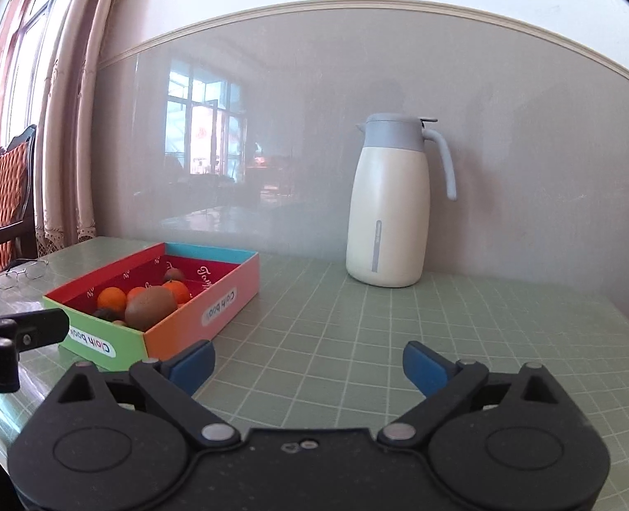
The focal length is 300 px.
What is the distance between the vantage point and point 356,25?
0.479 metres

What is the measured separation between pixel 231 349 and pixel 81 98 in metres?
0.827

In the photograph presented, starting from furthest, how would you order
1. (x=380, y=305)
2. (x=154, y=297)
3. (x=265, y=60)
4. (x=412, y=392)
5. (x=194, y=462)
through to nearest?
1. (x=265, y=60)
2. (x=380, y=305)
3. (x=154, y=297)
4. (x=412, y=392)
5. (x=194, y=462)

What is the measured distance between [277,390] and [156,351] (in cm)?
10.1

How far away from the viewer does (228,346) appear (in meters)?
0.289

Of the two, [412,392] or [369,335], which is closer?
[412,392]

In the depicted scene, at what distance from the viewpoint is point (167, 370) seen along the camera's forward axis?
0.288ft

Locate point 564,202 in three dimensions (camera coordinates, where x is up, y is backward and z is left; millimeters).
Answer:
(113, -456, -497)

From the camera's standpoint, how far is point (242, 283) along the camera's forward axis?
1.177 feet

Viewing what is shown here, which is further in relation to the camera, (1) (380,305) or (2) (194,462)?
(1) (380,305)

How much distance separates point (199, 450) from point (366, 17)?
67.4 centimetres

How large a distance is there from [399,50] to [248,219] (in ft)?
1.519

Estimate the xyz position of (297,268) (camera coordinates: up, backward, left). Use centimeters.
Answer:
(-2.3, -52.9, 3.0)

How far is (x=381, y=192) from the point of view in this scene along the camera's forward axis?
43.1 centimetres

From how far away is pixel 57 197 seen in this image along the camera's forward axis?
24.50 inches

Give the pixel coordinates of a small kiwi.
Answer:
(173, 274)

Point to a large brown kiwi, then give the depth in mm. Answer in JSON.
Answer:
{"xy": [151, 306], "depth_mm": 261}

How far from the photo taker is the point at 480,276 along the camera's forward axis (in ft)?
1.716

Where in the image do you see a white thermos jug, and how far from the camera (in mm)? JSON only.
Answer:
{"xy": [393, 202], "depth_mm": 427}

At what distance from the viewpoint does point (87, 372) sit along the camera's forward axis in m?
0.068
